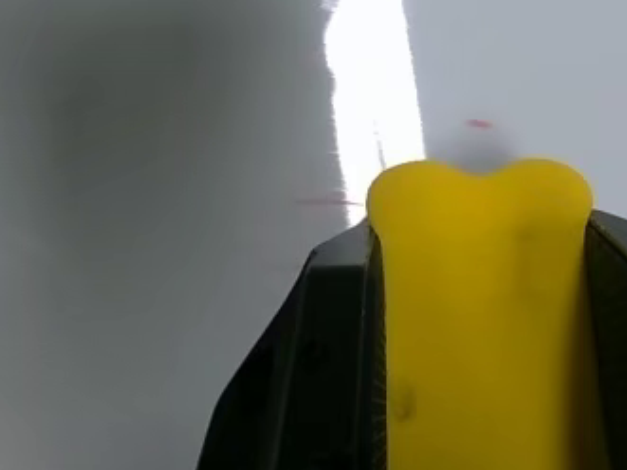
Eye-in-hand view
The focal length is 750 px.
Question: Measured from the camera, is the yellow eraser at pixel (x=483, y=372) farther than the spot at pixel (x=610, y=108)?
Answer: No.

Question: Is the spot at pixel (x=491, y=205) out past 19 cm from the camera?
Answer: No.

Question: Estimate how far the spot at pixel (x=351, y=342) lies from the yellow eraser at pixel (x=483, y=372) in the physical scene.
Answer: About 2.2 cm.

